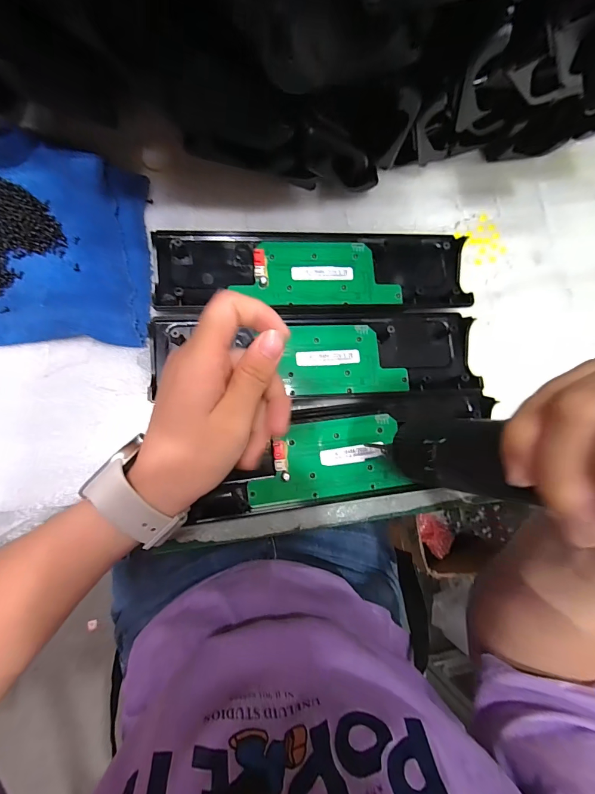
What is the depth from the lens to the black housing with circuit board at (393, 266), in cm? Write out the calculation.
Edge pixels: (156, 270), (459, 270)
Real size across the line of sight ≈ 23.9 cm
Size in pixels = 459 - 156 = 303 px
Focal length ≈ 350 px
Distance from the camera = focal length × real size / size in pixels = 350 × 23.9 / 303 = 27.6 cm
